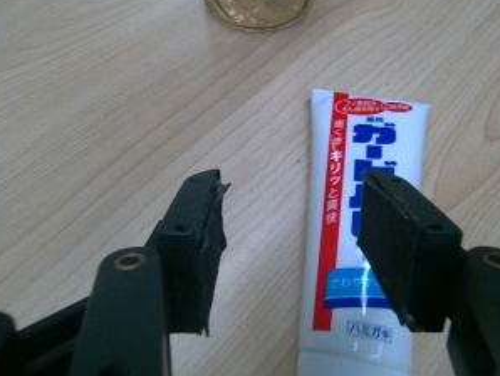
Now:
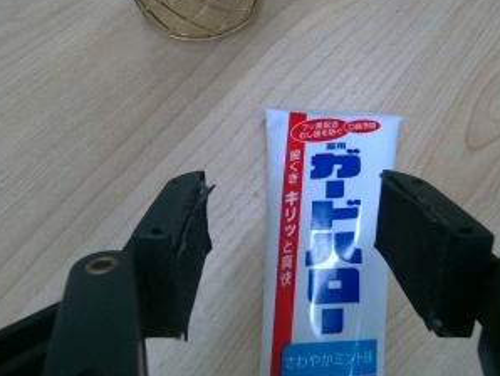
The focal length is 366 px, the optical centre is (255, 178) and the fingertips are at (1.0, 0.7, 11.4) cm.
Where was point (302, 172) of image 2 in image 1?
[346, 136]
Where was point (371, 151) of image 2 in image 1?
[405, 128]
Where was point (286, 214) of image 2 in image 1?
[331, 167]
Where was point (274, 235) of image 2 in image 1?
[319, 187]
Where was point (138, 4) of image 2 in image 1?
out of view
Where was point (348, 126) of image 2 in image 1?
[384, 106]
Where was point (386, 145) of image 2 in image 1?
[417, 125]
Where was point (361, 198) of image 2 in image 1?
[397, 161]
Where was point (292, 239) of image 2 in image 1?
[337, 186]
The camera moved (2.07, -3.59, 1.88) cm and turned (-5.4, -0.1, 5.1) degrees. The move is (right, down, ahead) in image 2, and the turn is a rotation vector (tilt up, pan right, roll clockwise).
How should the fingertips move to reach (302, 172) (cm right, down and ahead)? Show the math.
Same point in image 1: (346, 136)
Lens distortion: small
Without the rotation = (346, 136) rotated by (5.4, 0.1, -5.1) degrees = (342, 92)
Shift in y = 92 - 172 = -80 px
Pixels from centre = 92 - 178 = -86 px
Depth = (focal length × move down - pixels from centre × move ahead) / shift = (366 × (-3.59) - (-86) × 1.88) / (-80) = (-1313.94 - (-161.68)) / (-80) = -1152.26 / (-80) = 14.4 cm
Right of the camera = (x - centre x) × depth / focal length = (302 - 255) × 14.4 / 366 = 1.8 cm
Down from the camera = (y - centre y) × depth / focal length = (172 - 178) × 14.4 / 366 = -0.2 cm
From the fingertips = (right, down, depth) - fingertips = (1.8, -0.2, 14.4) - (1.0, 0.7, 11.4) = (0.8, -0.9, 3.0) cm
Between the fingers? no
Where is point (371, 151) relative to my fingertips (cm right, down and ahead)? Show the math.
Same point in image 1: (405, 128)
Lens distortion: small
Without the rotation = (405, 128) rotated by (5.4, 0.1, -5.1) degrees = (402, 79)
Shift in y = 79 - 151 = -72 px
Pixels from centre = 79 - 178 = -99 px
Depth = (focal length × move down - pixels from centre × move ahead) / shift = (366 × (-3.59) - (-99) × 1.88) / (-72) = (-1313.94 - (-186.12)) / (-72) = -1127.82 / (-72) = 15.7 cm
Right of the camera = (x - centre x) × depth / focal length = (371 - 255) × 15.7 / 366 = 5.0 cm
Down from the camera = (y - centre y) × depth / focal length = (151 - 178) × 15.7 / 366 = -1.2 cm
From the fingertips = (right, down, depth) - fingertips = (5.0, -1.2, 15.7) - (1.0, 0.7, 11.4) = (4.0, -1.9, 4.3) cm
Between the fingers? no
